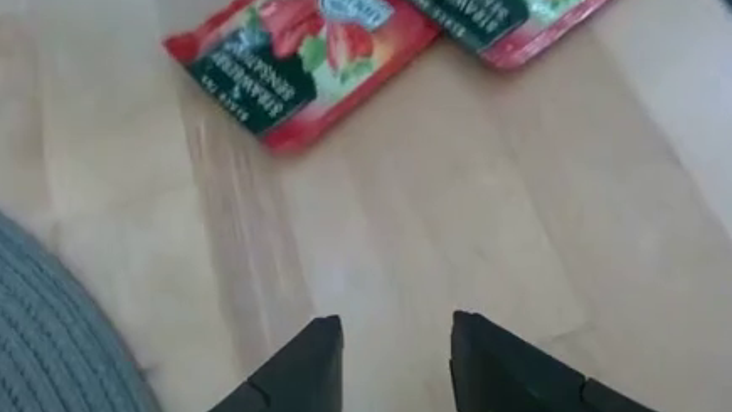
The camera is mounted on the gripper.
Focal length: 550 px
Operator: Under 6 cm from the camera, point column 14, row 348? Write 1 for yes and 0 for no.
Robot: 0
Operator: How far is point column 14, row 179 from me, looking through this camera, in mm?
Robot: 178 mm.
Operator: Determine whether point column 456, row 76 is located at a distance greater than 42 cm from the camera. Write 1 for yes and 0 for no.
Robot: 0
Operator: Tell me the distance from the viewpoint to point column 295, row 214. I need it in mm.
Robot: 168 mm or so.
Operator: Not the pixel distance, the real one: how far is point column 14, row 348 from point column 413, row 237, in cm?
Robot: Looks like 12.1 cm.
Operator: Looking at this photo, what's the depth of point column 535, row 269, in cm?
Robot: 15.7 cm.
